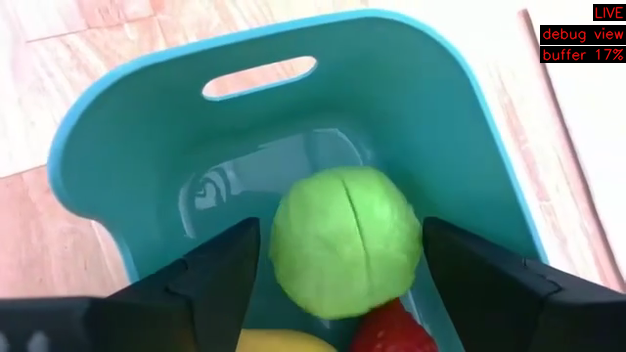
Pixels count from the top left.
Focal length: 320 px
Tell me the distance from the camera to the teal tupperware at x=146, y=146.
about 9.3 cm
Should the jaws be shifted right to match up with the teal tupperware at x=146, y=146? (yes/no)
no
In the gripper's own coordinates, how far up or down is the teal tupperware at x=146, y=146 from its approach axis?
3.2 cm up
